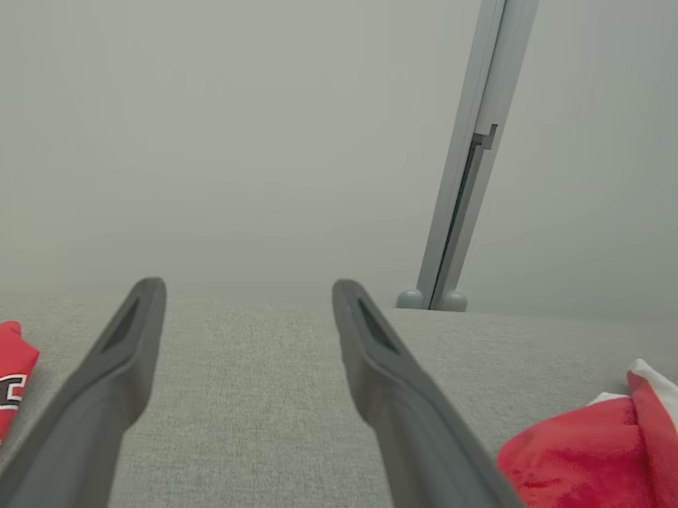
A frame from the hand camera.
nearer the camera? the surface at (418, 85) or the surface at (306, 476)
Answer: the surface at (306, 476)
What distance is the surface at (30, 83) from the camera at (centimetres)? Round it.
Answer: 53cm
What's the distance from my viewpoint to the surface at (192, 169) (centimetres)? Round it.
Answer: 60cm
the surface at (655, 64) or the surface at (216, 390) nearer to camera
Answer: the surface at (216, 390)
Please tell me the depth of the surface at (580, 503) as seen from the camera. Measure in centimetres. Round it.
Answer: 21cm
